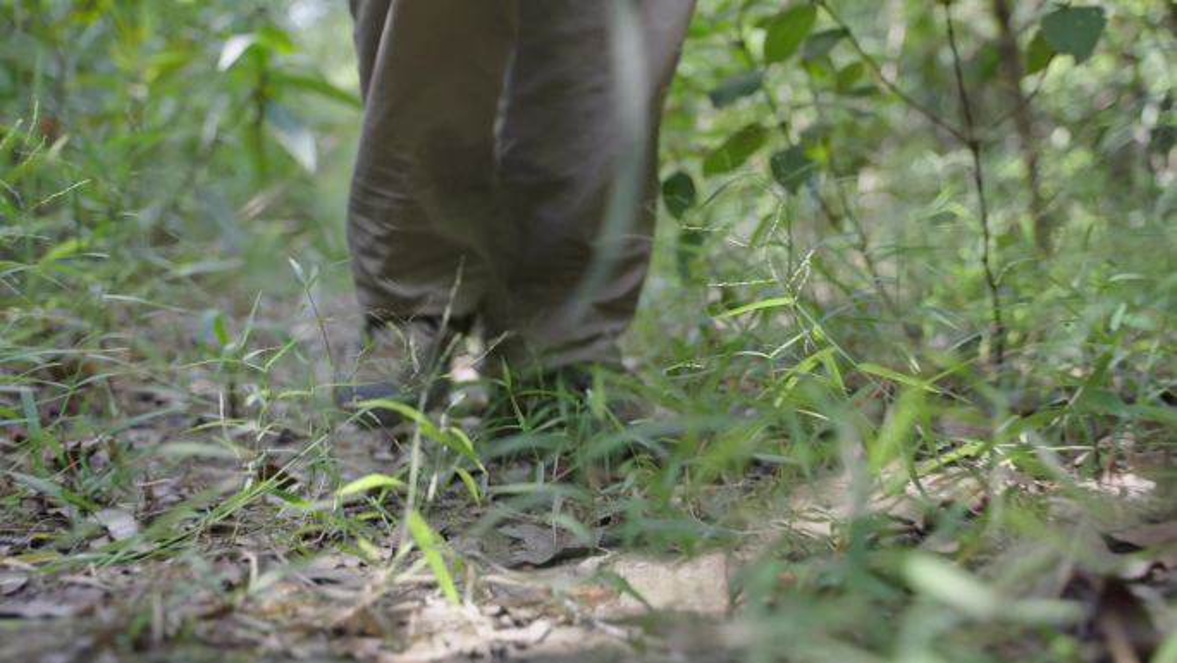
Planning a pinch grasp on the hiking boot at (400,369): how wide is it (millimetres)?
103
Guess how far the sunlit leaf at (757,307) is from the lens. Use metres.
1.503
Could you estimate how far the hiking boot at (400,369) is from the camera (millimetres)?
1668
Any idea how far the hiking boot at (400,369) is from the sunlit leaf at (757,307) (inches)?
14.9
